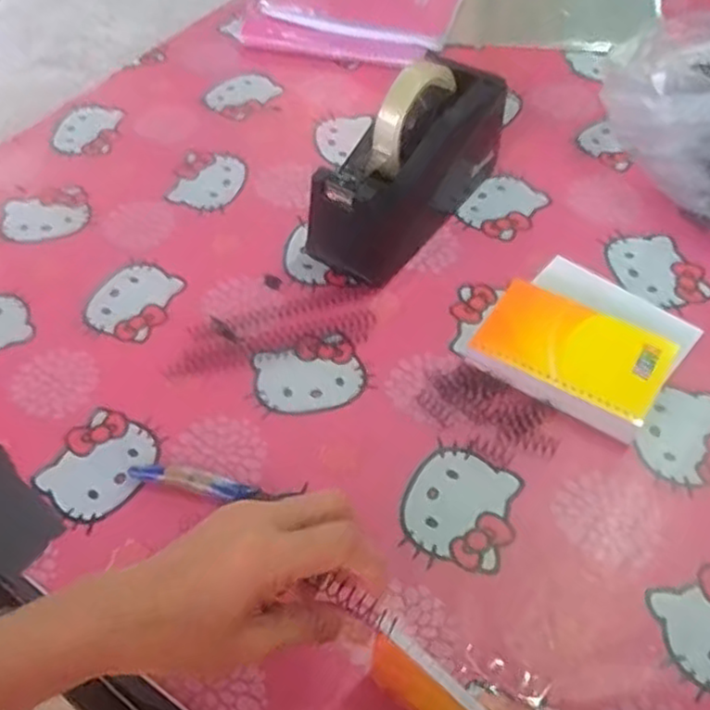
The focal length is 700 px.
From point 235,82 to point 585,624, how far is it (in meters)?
0.664

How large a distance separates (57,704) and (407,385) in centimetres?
104.3

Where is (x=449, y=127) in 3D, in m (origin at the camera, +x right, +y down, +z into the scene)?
(0.078, -0.188, 0.579)

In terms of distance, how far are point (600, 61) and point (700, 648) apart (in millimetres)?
602

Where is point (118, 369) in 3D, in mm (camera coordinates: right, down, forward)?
(-188, 11, 557)

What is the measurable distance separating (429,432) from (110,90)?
1.920 ft

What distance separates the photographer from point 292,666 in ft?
1.360

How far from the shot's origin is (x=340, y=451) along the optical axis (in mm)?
508

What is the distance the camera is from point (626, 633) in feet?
1.372

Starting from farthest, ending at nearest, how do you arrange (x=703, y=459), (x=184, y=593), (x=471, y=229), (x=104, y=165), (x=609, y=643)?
(x=104, y=165), (x=471, y=229), (x=703, y=459), (x=609, y=643), (x=184, y=593)

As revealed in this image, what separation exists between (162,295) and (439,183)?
256mm

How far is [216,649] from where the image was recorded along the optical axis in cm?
32.5

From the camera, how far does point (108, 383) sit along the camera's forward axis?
550 millimetres

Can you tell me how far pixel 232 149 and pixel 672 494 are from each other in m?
0.531

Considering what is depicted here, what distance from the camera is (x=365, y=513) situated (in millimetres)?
474

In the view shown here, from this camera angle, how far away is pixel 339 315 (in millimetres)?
578

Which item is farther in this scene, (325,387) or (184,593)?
(325,387)

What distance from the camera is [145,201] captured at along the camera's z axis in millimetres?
682

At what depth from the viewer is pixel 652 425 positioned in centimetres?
50.7

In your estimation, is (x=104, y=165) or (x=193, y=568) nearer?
(x=193, y=568)

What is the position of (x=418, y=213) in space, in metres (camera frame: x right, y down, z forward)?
(0.054, -0.120, 0.597)

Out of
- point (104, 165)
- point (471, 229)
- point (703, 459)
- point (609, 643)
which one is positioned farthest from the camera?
point (104, 165)
